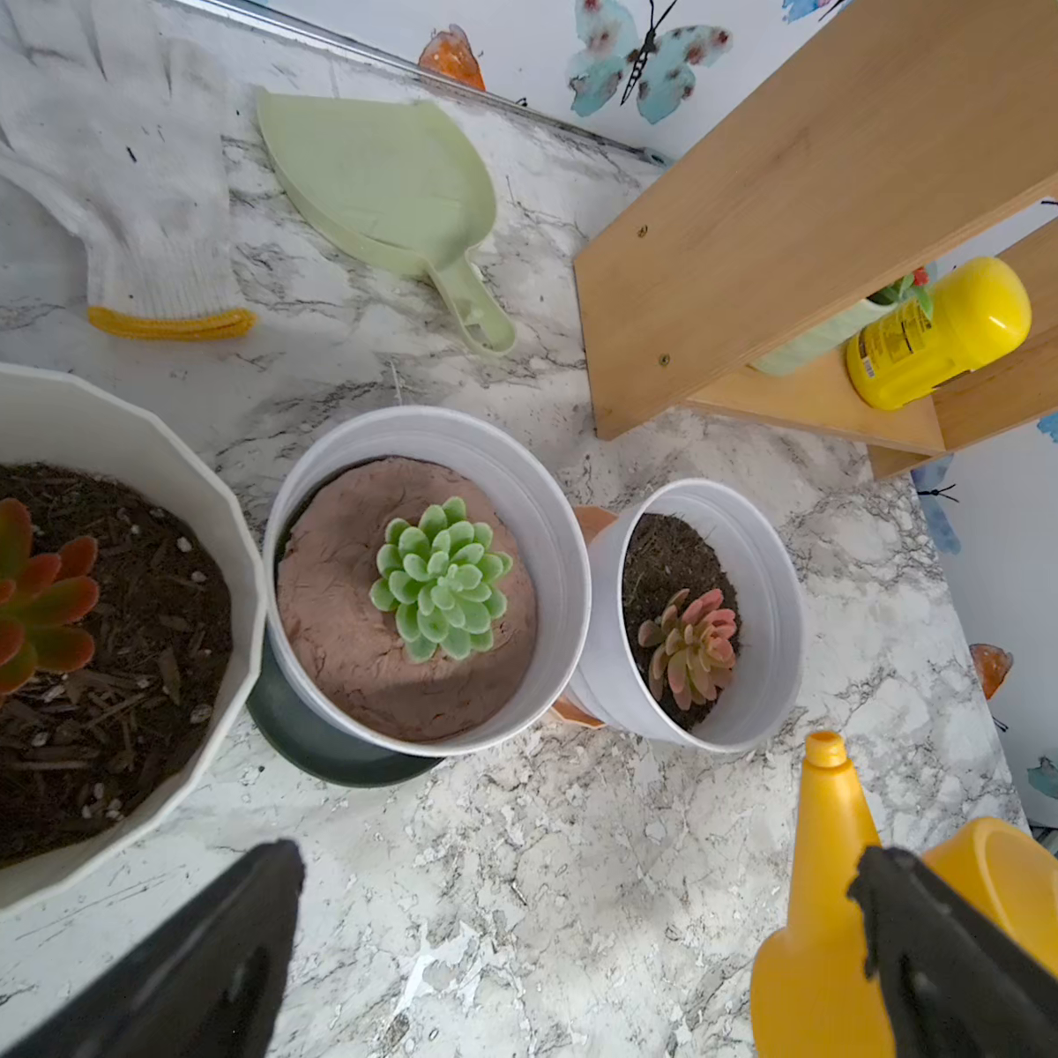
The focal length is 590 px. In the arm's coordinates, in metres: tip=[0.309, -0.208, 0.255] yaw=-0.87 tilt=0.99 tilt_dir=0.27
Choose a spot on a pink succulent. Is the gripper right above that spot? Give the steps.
Pink succulent: pixel (689, 646)
Where the gripper would land: (306, 826)
Gap right in the image ≈ 0.156 m
Gap up in the image ≈ 0.080 m
Image right, in the arm's axes = (cos(yaw), sin(yaw)) = (cos(-0.87), sin(-0.87)) = (0.645, -0.764)
Image up, in the arm's axes = (-sin(yaw), cos(yaw)) = (0.764, 0.645)
Move = gap right · image right + gap up · image up = 0.156 · (0.645, -0.764) + 0.080 · (0.764, 0.645) = (0.162, -0.068) m
New position = tip + move = (0.309, -0.208) + (0.162, -0.068) = (0.471, -0.276) m
Length of the move = √(0.162² + (-0.068)²) = 0.176 m
Lined up (within 0.02 m)? 0.176 ≥ 0.02, so no
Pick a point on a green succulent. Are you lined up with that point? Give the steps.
Green succulent: pixel (442, 577)
Where the gripper would land: (306, 826)
Gap right in the image ≈ 0.015 m
Gap up in the image ≈ 0.086 m
Image right, in the arm's axes = (cos(yaw), sin(yaw)) = (cos(-0.87), sin(-0.87)) = (0.645, -0.764)
Image up, in the arm's axes = (-sin(yaw), cos(yaw)) = (0.764, 0.645)
Move = gap right · image right + gap up · image up = 0.015 · (0.645, -0.764) + 0.086 · (0.764, 0.645) = (0.075, 0.044) m
New position = tip + move = (0.309, -0.208) + (0.075, 0.044) = (0.384, -0.164) m
Length of the move = √(0.075² + 0.044²) = 0.087 m
Lined up (within 0.02 m)? 0.087 ≥ 0.02, so no
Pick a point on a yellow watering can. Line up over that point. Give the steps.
Yellow watering can: pixel (818, 881)
Where the gripper would land: (306, 826)
Gap right in the image ≈ 0.161 m
Gap up in the image ≈ -0.017 m
Image right, in the arm's axes = (cos(yaw), sin(yaw)) = (cos(-0.87), sin(-0.87)) = (0.645, -0.764)
Image up, in the arm's axes = (-sin(yaw), cos(yaw)) = (0.764, 0.645)
Move = gap right · image right + gap up · image up = 0.161 · (0.645, -0.764) + (-0.017) · (0.764, 0.645) = (0.091, -0.134) m
New position = tip + move = (0.309, -0.208) + (0.091, -0.134) = (0.400, -0.342) m
Length of the move = √(0.091² + (-0.134)²) = 0.162 m
Lined up before the move (within 0.02 m)? 0.162 ≥ 0.02, so no
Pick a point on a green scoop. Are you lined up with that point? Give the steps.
Green scoop: pixel (393, 192)
Where the gripper would land: (306, 826)
Gap right in the image ≈ -0.008 m, after correcting for the viewing angle (in raw pixels, the point is right of the landing spot)
Gap up in the image ≈ 0.367 m
Image right, in the arm's axes = (cos(yaw), sin(yaw)) = (cos(-0.87), sin(-0.87)) = (0.645, -0.764)
Image up, in the arm's axes = (-sin(yaw), cos(yaw)) = (0.764, 0.645)
Move = gap right · image right + gap up · image up = -0.008 · (0.645, -0.764) + 0.367 · (0.764, 0.645) = (0.275, 0.243) m
New position = tip + move = (0.309, -0.208) + (0.275, 0.243) = (0.584, 0.035) m
Length of the move = √(0.275² + 0.243²) = 0.367 m
Lined up (within 0.02 m)? 0.367 ≥ 0.02, so no
